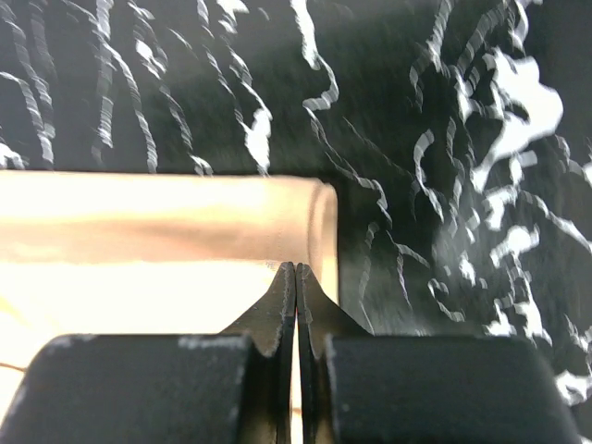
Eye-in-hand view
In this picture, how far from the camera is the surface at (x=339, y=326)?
85 millimetres.

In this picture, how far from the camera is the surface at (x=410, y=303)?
187 millimetres.

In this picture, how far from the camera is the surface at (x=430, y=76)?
164 millimetres.

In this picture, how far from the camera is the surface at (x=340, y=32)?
171 millimetres.

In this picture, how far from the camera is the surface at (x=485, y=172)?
166 millimetres.

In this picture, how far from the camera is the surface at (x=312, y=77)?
179 millimetres.

